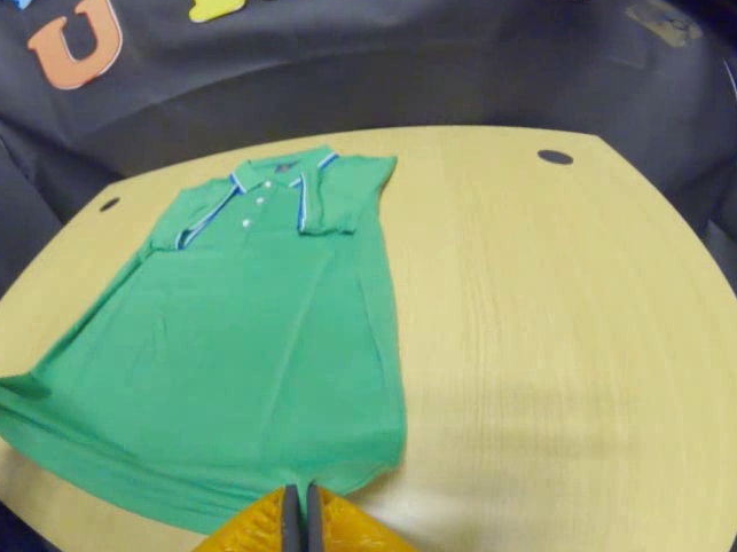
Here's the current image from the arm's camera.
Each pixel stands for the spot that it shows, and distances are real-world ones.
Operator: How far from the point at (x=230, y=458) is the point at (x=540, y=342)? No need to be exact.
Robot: 25 centimetres
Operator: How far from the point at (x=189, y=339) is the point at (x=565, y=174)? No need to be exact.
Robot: 54 centimetres
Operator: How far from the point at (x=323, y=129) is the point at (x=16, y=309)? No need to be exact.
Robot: 68 centimetres
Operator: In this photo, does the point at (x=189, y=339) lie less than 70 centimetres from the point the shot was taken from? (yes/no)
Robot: yes
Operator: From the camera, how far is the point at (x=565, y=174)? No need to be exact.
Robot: 46 centimetres
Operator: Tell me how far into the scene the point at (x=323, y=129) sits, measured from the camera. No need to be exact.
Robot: 67 centimetres
